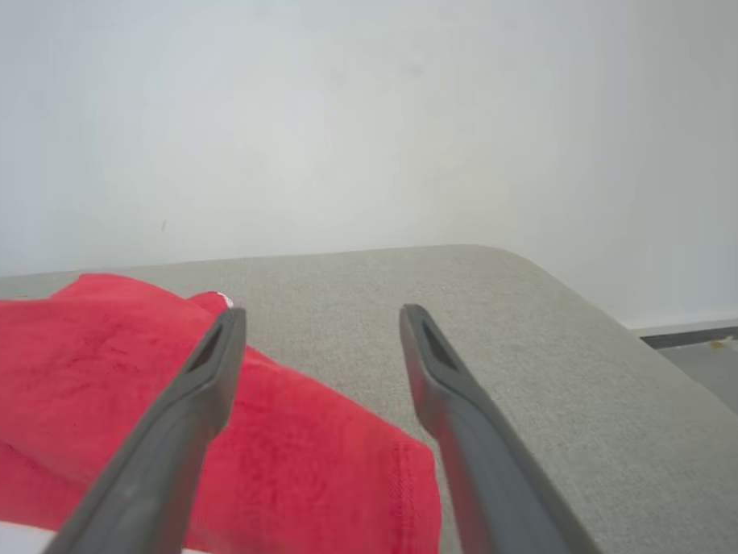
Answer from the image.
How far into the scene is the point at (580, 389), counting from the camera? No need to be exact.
28 cm

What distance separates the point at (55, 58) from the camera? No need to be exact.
49 cm

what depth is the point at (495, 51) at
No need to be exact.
59 cm

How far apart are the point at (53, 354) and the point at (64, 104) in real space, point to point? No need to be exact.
50 cm

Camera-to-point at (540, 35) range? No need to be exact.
60 cm

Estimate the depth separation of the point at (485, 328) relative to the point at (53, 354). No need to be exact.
17 cm

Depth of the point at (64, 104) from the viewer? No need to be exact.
51 cm

